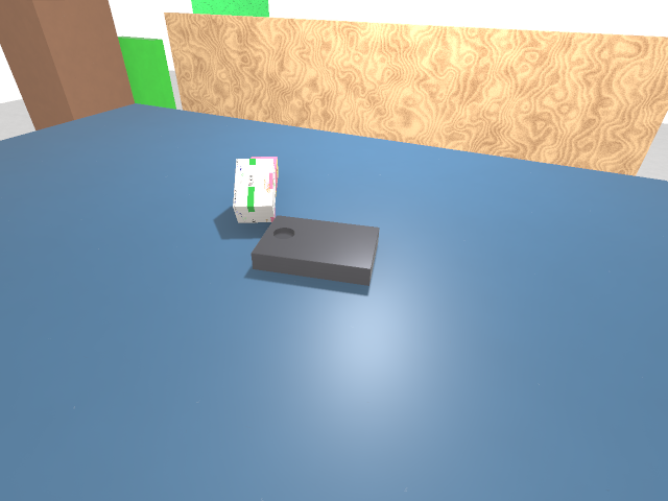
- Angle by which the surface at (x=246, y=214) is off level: 60°
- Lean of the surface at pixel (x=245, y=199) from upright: 60°
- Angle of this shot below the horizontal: 34°
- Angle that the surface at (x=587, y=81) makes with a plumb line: 0°
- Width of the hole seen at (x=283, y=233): 1 inch
